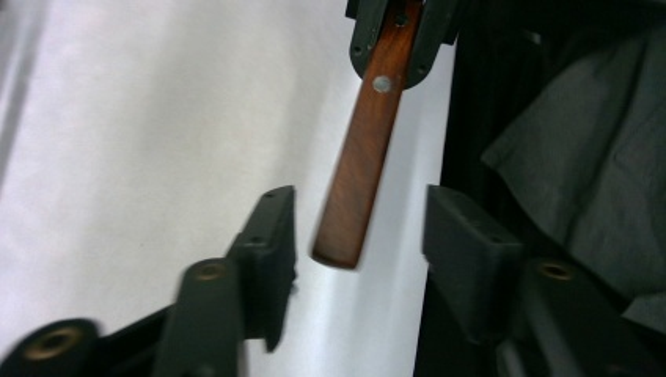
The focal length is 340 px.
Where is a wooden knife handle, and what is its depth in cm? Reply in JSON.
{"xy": [347, 209], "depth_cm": 10.6}
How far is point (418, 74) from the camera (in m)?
0.13
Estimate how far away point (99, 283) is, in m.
0.17
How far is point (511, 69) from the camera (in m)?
0.24
